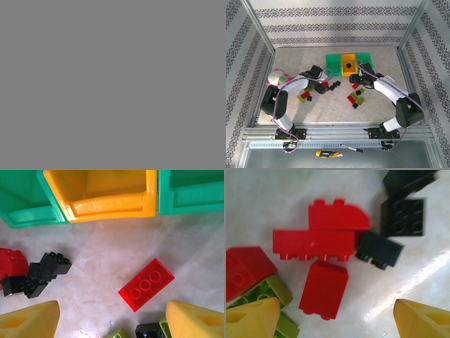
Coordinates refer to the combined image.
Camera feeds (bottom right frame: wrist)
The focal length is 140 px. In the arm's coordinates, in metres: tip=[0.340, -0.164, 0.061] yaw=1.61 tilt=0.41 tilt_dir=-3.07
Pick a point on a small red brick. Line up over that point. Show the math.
Small red brick: at (324, 294)
Spot straight below the gripper: (337, 297)
Gap right in the picture ~ -0.010 m
Gap up in the picture ~ 0.002 m
Picture right, in the arm's axes = (cos(yaw), sin(yaw)) = (cos(1.61), sin(1.61)) = (-0.039, 0.999)
Picture up, in the arm's axes = (-sin(yaw), cos(yaw)) = (-0.999, -0.039)
Move = gap right * picture right + gap up * picture up = -0.010 * (-0.039, 0.999) + 0.002 * (-0.999, -0.039) = (-0.002, -0.010) m
Goal = tip + move = (0.340, -0.164) + (-0.002, -0.010) = (0.338, -0.174) m
Length of the move = sqrt((-0.002)**2 + (-0.010)**2) = 0.010 m
Lined up to begin with (within 0.02 m)? 0.010 < 0.02, so yes
